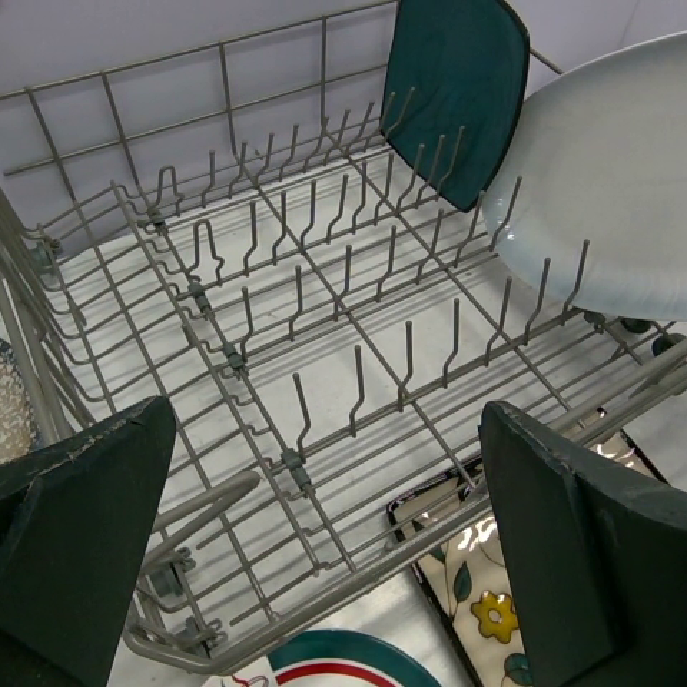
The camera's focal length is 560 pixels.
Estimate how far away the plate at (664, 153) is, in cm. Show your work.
True size ≈ 19.5 cm
Edge pixels: (648, 42), (648, 318)
Size in pixels = 318 - 42 = 276 px
Distance = focal length × true size / size in pixels = 560 × 19.5 / 276 = 39.6 cm
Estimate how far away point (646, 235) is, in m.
0.423
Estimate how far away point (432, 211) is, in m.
0.614
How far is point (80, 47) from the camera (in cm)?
45.2
